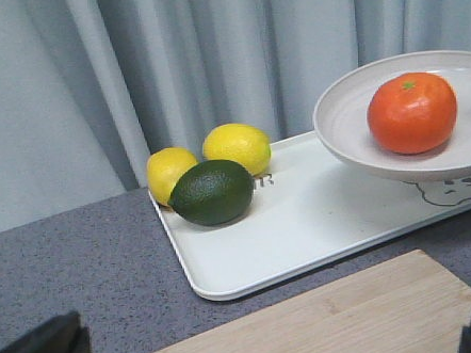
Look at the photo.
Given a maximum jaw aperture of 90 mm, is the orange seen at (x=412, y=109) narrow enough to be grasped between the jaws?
yes

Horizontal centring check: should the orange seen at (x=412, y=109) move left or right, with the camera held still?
left

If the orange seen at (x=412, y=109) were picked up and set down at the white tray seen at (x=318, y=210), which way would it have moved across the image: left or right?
left

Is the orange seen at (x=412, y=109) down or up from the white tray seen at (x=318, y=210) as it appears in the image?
up

